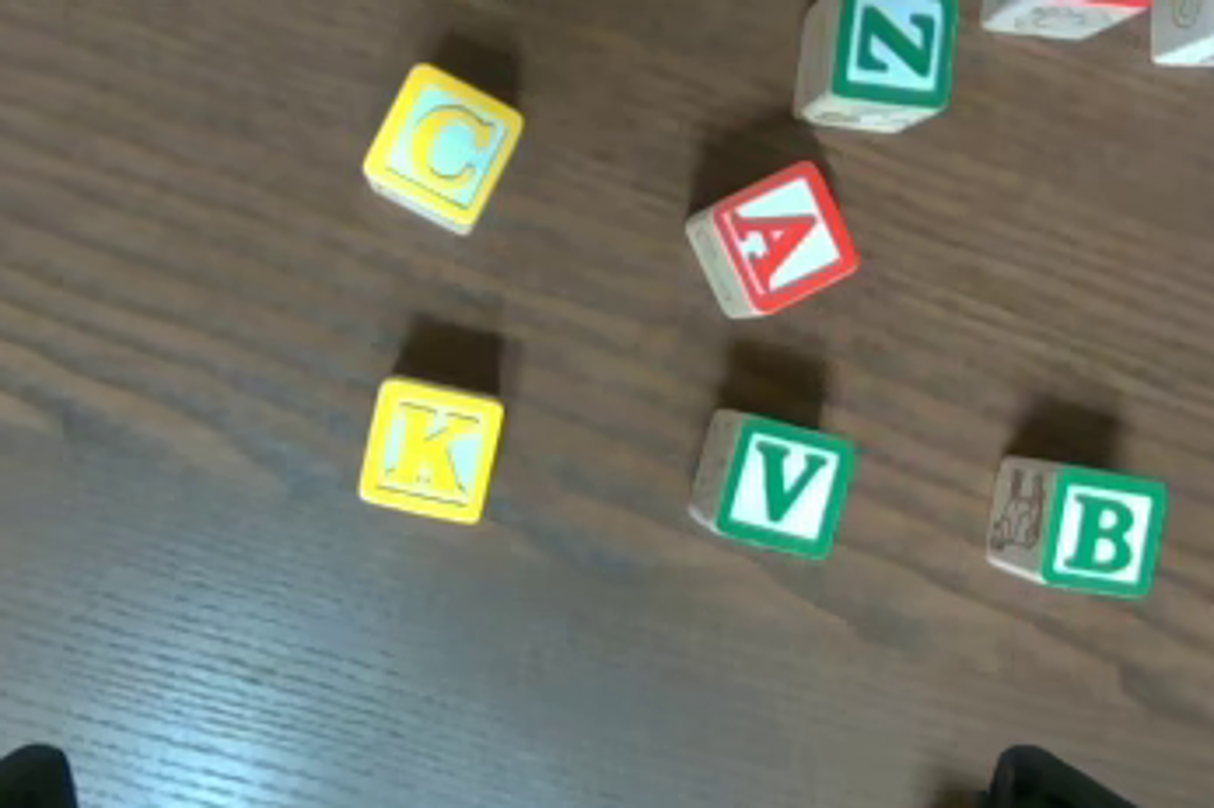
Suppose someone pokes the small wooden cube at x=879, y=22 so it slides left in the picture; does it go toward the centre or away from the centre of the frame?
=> Toward the centre.
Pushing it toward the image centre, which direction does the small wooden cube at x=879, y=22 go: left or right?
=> Left.
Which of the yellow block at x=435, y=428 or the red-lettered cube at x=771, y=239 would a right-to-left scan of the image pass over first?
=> The red-lettered cube.
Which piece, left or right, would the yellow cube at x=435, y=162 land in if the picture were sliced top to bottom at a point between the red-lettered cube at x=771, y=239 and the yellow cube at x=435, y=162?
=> Left.
